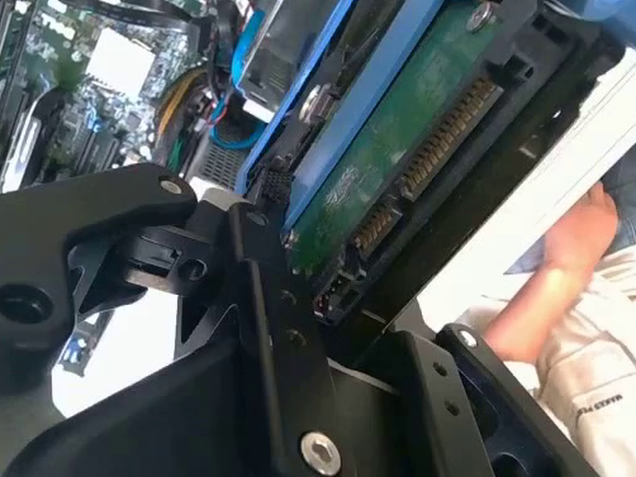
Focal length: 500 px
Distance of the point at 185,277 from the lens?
11 centimeters
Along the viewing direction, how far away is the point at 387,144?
11 centimeters
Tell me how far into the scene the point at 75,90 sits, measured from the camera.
41 centimeters
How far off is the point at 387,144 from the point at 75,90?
39 centimeters
